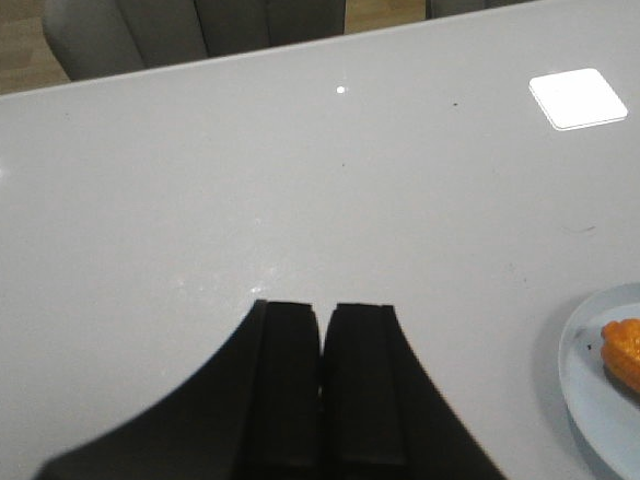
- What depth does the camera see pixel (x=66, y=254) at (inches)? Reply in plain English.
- Roughly 22.7 inches from the viewpoint.
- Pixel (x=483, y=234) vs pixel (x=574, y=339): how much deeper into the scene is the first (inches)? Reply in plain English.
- Approximately 3.0 inches.
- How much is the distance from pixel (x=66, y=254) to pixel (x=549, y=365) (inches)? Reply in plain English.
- 19.1 inches
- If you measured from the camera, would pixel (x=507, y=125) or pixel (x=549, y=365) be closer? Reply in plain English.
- Looks like pixel (x=549, y=365).
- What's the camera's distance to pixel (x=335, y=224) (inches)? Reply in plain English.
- Pixel (x=335, y=224) sits about 22.2 inches away.
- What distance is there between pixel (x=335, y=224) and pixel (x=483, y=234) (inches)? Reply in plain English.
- About 5.9 inches apart.
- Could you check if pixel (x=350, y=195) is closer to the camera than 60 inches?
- Yep.
